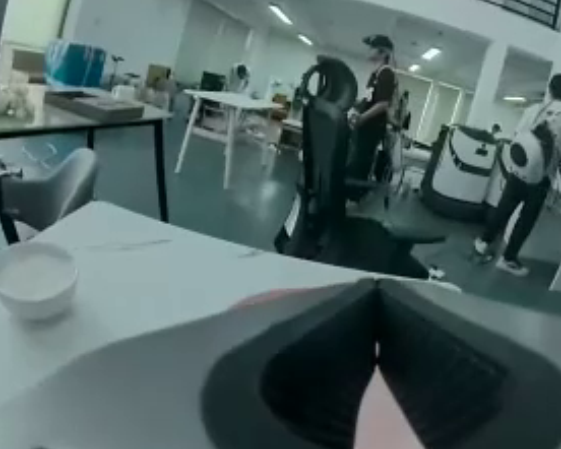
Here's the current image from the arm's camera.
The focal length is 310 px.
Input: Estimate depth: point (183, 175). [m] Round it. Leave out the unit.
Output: 2.8
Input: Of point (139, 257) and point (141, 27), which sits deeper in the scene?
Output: point (141, 27)
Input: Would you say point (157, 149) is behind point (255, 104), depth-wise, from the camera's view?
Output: No.
